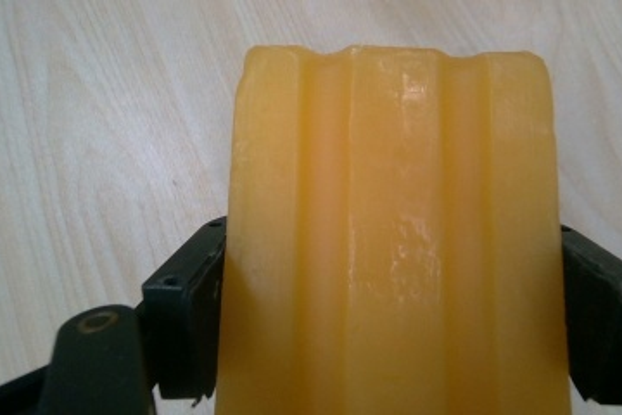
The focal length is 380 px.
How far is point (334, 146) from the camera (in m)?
0.079
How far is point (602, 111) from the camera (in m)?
0.145
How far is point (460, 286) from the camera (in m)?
0.075
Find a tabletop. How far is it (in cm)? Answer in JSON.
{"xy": [83, 130], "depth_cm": 13.9}
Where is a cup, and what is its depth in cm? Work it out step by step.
Position in the image: (386, 241)
Endpoints: (227, 230), (558, 230)
Apparent span = 558 - 227 = 331 px
Real span: about 6.9 cm
Distance from the camera = focal length * real span / apparent span = 380 * 6.9 / 331 = 7.9 cm
